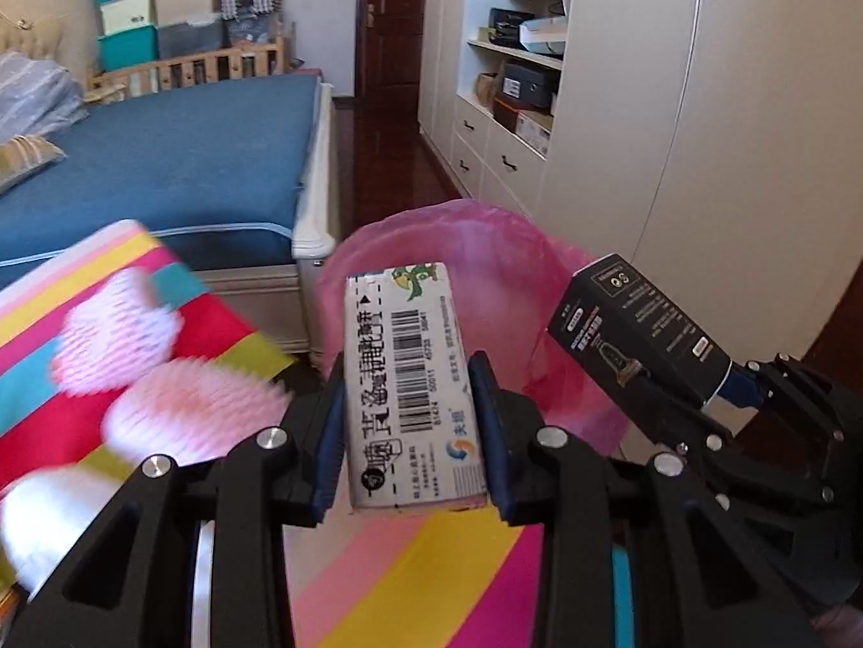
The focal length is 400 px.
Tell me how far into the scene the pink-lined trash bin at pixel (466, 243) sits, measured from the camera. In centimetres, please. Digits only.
36.7
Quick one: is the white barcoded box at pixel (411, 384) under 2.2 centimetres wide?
No
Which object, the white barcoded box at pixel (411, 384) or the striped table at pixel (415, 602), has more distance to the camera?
striped table
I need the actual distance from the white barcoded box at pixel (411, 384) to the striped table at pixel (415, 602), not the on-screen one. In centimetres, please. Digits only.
12.5
